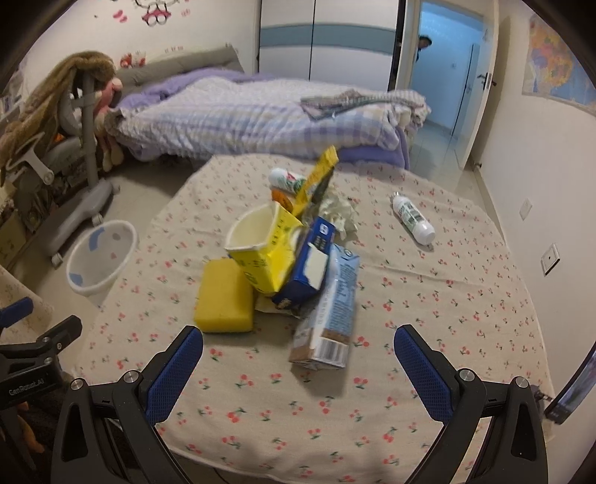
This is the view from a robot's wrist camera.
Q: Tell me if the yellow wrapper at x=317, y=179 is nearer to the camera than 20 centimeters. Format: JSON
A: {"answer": false}
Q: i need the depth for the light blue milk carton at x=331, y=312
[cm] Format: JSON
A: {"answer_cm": 19.2}
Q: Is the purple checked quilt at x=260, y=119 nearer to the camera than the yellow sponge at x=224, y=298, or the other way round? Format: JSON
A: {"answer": "yellow sponge"}
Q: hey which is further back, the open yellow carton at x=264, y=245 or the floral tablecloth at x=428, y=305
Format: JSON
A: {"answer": "floral tablecloth"}
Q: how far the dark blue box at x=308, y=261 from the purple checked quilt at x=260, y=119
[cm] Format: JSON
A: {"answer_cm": 55.5}
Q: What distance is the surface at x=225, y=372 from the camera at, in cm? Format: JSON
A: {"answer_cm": 20.5}
